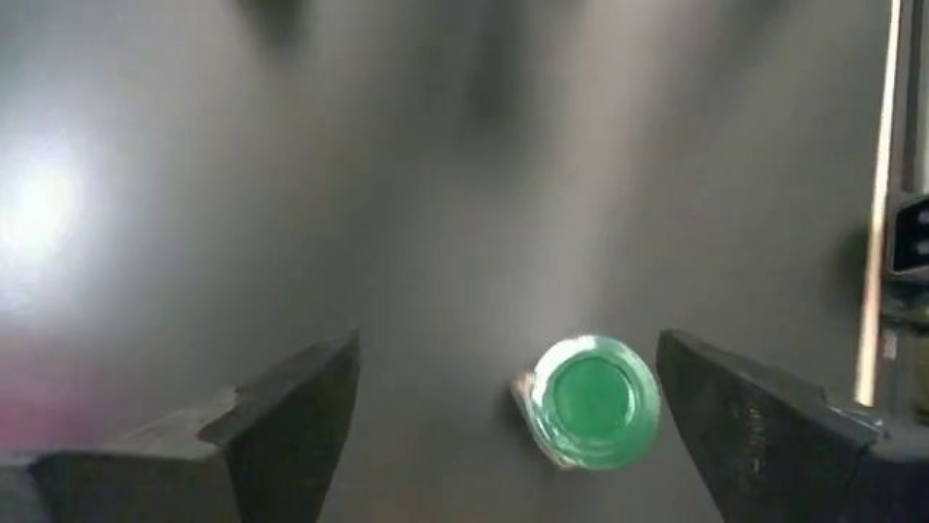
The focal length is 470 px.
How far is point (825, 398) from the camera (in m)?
0.071
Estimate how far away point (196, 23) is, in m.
0.344
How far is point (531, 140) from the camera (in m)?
0.306
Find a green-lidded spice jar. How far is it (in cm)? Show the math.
Location: (588, 398)
Opposite edges: (561, 341), (622, 464)
Size in the image = √((622 − 561)² + (464 − 341)²) = 137 px
True size ≈ 4.5 cm
Depth = focal length × true size / size in the image = 470 × 4.5 / 137 = 15.4 cm
